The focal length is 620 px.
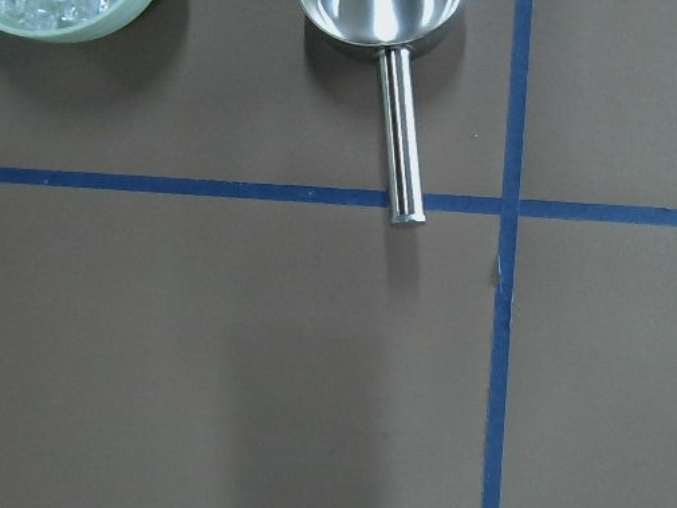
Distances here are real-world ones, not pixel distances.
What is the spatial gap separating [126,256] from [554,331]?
259mm

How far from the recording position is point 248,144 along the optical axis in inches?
14.88

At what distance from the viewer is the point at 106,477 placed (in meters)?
0.383

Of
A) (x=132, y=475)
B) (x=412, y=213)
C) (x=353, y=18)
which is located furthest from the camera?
(x=132, y=475)

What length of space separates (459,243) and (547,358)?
8.2cm

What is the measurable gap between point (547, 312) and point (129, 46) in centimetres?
30.3

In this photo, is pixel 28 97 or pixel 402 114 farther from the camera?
pixel 28 97

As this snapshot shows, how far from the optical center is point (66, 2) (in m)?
0.352

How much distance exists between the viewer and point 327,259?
0.370 meters

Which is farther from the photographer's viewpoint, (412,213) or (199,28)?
(199,28)

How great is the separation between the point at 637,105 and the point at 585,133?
0.110 feet

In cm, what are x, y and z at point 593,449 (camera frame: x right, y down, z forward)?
(14.3, 11.0, 34.9)

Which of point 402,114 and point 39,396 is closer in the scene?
point 402,114

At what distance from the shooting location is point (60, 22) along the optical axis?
1.161ft

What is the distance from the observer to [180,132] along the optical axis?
383 millimetres

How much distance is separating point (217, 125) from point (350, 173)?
0.288 feet

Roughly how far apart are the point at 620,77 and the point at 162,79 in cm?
27.5

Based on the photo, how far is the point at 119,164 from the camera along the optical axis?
0.388m

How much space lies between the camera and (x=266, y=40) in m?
0.378

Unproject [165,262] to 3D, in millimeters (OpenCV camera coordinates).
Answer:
(-106, 5, 382)

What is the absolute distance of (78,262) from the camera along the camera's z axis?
389 millimetres

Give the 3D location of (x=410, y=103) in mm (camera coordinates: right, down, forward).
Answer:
(38, -79, 321)

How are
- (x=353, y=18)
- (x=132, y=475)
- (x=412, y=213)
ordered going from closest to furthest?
(x=412, y=213) < (x=353, y=18) < (x=132, y=475)
